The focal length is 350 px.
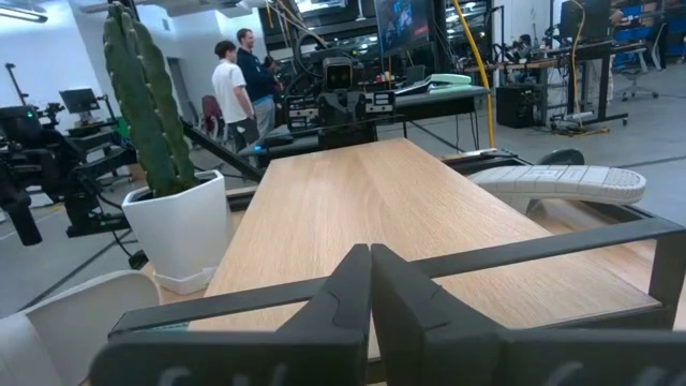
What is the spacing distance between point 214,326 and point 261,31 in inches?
214.03

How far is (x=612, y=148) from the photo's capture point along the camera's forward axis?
135.39 inches

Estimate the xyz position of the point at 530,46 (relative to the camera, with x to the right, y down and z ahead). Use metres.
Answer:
(2.588, -2.043, 4.740)

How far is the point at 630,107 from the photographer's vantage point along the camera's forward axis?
4.799 meters

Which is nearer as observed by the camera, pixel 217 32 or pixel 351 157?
pixel 351 157

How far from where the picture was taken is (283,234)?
24.7 cm

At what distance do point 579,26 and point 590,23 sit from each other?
11.7 cm

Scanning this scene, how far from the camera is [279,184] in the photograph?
36.6 cm

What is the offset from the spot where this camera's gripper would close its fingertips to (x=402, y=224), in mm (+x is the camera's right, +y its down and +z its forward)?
(30, 0, 120)

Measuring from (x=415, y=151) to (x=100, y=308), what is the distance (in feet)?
1.261

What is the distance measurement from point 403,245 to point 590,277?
3.53 inches

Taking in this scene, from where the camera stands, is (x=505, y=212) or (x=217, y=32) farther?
(x=217, y=32)

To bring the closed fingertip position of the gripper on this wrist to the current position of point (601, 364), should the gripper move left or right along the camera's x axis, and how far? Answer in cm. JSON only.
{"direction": "right", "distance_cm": 1.7}

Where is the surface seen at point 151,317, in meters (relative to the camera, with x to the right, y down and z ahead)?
(-0.067, 0.043, 0.122)

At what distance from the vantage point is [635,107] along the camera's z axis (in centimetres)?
476.2

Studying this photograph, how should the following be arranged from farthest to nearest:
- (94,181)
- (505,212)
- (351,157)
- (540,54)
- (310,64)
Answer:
(540,54) > (94,181) > (310,64) > (351,157) > (505,212)

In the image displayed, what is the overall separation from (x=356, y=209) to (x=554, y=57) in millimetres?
5251

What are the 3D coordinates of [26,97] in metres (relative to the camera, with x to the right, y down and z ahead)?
(-4.163, -1.309, 4.581)

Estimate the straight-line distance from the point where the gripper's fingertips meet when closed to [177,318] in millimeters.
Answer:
72

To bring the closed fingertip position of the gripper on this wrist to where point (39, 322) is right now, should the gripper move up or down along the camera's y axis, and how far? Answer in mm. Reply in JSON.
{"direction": "down", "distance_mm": 97}

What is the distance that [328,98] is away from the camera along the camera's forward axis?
0.550 metres

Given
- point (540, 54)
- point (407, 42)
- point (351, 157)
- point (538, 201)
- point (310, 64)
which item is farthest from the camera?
point (540, 54)

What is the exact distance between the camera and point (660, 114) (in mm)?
4287

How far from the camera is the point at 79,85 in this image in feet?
16.331

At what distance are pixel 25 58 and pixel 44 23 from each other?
539 millimetres

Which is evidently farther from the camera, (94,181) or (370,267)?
(94,181)

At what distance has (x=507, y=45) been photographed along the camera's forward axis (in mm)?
4908
